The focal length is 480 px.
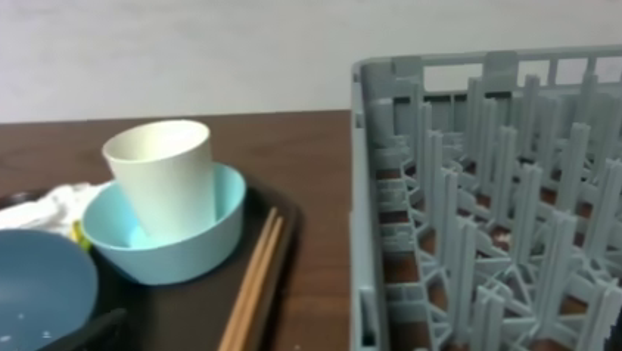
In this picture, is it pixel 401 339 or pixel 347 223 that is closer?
pixel 401 339

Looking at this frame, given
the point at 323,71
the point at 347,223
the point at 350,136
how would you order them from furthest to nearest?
the point at 323,71, the point at 350,136, the point at 347,223

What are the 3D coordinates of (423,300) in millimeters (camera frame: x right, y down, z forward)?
(73, 80, 302)

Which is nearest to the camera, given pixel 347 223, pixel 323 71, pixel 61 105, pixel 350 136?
pixel 347 223

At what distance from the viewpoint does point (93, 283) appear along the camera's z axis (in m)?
0.300

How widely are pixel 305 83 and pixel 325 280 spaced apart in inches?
12.73

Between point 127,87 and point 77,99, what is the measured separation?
7.2cm

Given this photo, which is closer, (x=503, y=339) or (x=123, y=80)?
(x=503, y=339)

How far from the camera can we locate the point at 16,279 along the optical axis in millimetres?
358

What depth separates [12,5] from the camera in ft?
1.977

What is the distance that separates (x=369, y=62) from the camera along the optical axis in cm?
46.9

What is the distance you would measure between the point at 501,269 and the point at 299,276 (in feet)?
0.478

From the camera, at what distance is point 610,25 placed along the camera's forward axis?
1.732 feet

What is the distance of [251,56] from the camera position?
60.1 centimetres

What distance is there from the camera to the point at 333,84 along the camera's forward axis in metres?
0.607

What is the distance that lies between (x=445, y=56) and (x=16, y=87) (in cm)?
54.5

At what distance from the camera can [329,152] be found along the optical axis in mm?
524

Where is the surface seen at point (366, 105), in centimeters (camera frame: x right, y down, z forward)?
(5.7, -7.0, 47.8)

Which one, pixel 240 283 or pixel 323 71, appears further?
pixel 323 71

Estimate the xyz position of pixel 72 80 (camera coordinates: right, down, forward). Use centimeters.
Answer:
(-30.0, -12.1, 64.4)

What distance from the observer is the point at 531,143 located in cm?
46.0

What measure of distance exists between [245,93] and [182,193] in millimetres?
285

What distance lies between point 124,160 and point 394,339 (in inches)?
9.26
